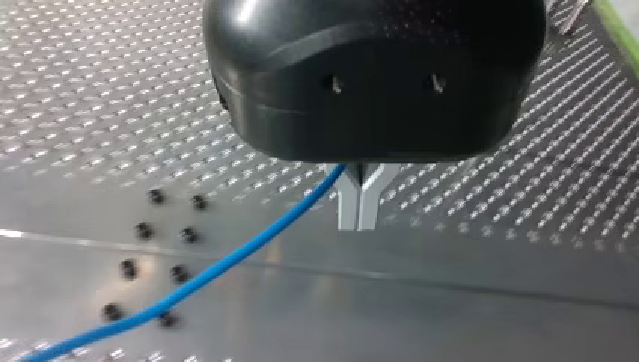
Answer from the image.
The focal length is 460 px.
Along the camera's viewing axis, the spot at pixel x=606, y=125 is 507 mm out.
The spot at pixel x=501, y=234 sits 370 mm from the camera.
Relative to the camera, the spot at pixel x=65, y=178 sits at a depth of 328 mm.
The vector from the spot at pixel x=186, y=116 to the spot at pixel x=534, y=279 has a length of 309 mm.
